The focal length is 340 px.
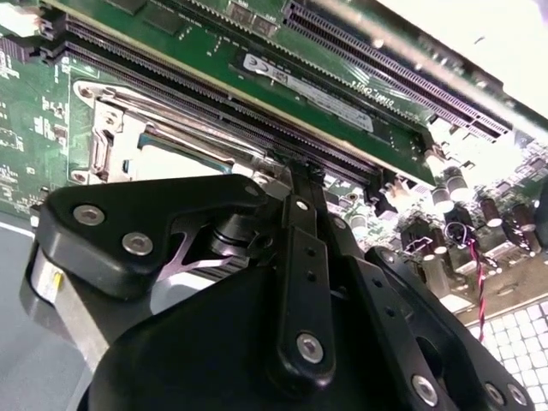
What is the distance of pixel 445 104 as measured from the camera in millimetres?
115

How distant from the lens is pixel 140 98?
135 mm

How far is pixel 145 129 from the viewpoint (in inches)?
5.56

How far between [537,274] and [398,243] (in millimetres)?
63

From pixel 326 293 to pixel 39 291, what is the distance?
0.066 metres

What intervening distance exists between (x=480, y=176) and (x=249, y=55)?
11.3 centimetres

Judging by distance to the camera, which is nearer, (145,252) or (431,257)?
(145,252)

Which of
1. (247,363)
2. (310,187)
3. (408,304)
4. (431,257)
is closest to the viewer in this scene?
(247,363)

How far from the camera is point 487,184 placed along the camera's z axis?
151 millimetres

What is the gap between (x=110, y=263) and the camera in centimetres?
6.7

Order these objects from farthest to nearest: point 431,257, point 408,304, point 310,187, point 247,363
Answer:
point 431,257 > point 310,187 > point 408,304 > point 247,363

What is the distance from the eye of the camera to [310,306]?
2.82 inches

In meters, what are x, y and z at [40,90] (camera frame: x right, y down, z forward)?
(-0.096, -0.047, 0.139)

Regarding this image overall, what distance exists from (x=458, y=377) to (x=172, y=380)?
68mm

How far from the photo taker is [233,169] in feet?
0.497

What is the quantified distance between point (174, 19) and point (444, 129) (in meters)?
0.105

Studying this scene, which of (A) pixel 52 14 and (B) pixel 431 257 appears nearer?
(A) pixel 52 14

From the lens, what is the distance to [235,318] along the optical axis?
7.0cm

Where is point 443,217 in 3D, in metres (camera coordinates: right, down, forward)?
(0.085, 0.007, 0.168)

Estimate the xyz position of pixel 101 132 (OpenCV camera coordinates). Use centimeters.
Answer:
(-7.4, -3.1, 14.6)

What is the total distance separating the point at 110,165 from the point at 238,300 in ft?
0.377

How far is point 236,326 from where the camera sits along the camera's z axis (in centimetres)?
6.8

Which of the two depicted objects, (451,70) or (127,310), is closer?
(127,310)
